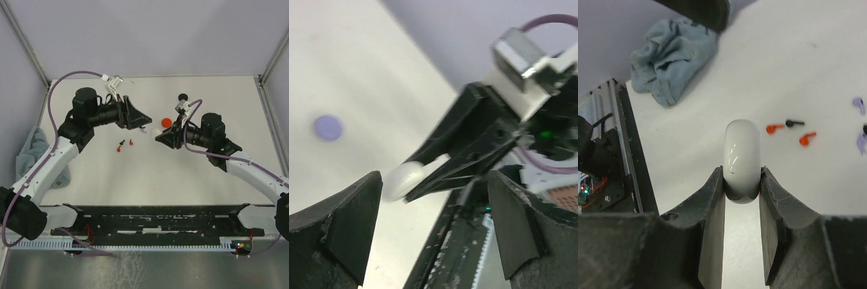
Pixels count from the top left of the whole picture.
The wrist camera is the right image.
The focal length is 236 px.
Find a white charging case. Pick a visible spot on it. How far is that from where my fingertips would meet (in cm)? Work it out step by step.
Where the fingertips would meet: pixel (743, 171), depth ~ 14.9 cm
White charging case: pixel (742, 158), depth ~ 12.5 cm
Forward = object depth - fingertip depth = 12.5 - 14.9 = -2.4 cm
Right of the fingertips ~ -0.1 cm
Down from the fingertips ~ -1.0 cm
Total distance = sqrt(forward**2 + right**2 + down**2) = sqrt((-2.4)**2 + (-0.1)**2 + (-1.0)**2) = 2.6 cm
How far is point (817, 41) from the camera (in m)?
0.500
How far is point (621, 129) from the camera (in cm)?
55.2
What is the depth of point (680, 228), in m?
0.042
